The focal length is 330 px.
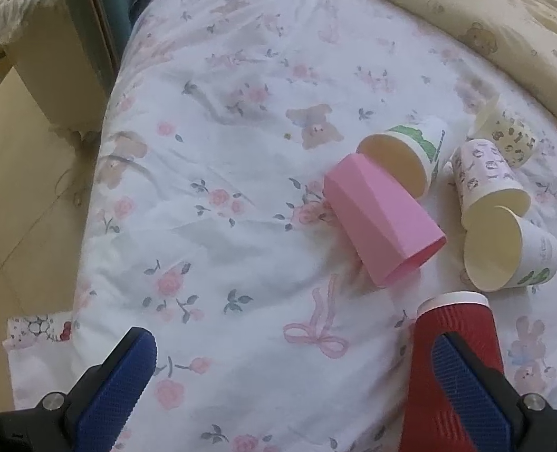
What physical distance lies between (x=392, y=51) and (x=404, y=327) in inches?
14.73

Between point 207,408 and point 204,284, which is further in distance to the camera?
point 204,284

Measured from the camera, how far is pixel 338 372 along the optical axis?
21.2cm

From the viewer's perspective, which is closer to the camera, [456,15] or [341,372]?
[341,372]

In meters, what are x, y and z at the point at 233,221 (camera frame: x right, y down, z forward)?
(-0.037, -0.004, 0.266)

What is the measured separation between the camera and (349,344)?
223 mm

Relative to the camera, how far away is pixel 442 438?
13.6cm

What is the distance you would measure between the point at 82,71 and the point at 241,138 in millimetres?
580

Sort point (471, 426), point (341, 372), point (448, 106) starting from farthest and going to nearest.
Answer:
point (448, 106) → point (341, 372) → point (471, 426)

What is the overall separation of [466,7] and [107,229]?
58.3 centimetres

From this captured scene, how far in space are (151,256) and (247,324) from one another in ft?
0.301

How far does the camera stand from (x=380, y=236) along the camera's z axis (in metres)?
0.213

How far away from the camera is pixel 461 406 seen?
7.7cm

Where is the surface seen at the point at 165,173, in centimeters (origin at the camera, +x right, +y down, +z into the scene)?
(-10.2, -4.8, 27.9)

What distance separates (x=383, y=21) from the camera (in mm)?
434

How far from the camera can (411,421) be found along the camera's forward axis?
0.539ft

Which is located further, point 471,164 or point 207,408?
point 471,164

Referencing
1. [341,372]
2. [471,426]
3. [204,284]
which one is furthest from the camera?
[204,284]

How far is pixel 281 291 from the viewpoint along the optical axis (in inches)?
9.45

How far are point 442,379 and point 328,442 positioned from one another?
0.135 metres

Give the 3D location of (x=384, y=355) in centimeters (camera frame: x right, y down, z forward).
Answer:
(7.9, 9.7, 22.0)

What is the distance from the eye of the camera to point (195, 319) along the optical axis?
0.737 ft

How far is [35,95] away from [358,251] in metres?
0.908
